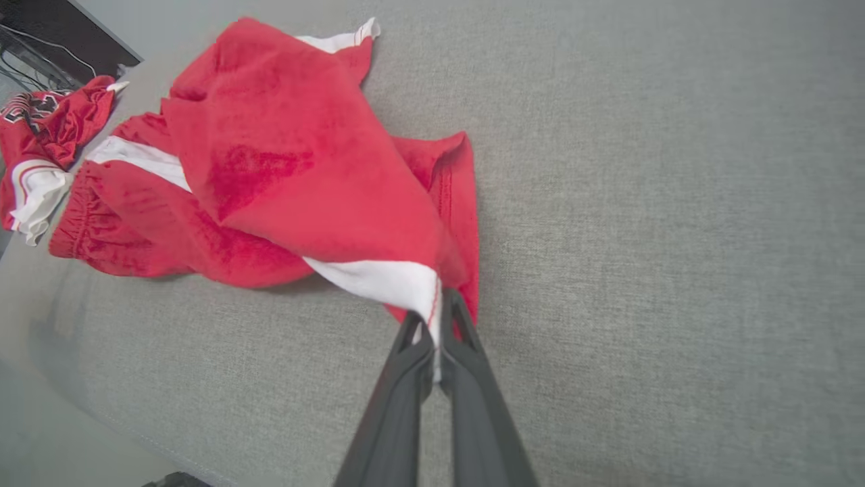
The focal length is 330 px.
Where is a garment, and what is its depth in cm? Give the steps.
Position in the image: (284, 176)
Edge pixels: (261, 286), (301, 39)
Size in pixels = sqrt((301 - 261)^2 + (286 - 39)^2) = 250 px
Physical size: about 13.7 cm
Depth = focal length * physical size / size in pixels = 330 * 13.7 / 250 = 18.1 cm
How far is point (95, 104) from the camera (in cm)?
41.9
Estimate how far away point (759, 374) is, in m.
0.107
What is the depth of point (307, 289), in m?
0.185
